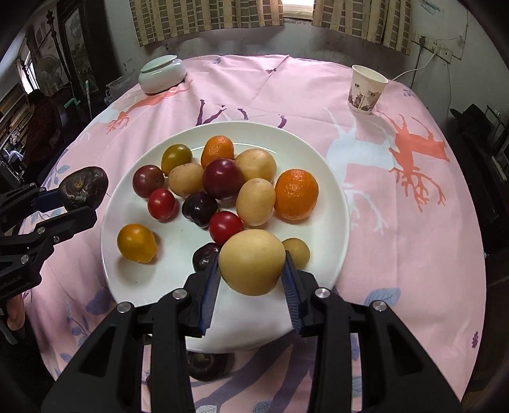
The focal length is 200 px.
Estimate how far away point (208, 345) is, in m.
0.112
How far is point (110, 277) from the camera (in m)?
0.141
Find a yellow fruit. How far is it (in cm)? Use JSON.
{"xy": [251, 262], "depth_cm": 9.4}
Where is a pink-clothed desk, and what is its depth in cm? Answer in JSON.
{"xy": [398, 222], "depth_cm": 18.0}
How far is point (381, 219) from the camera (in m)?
0.184
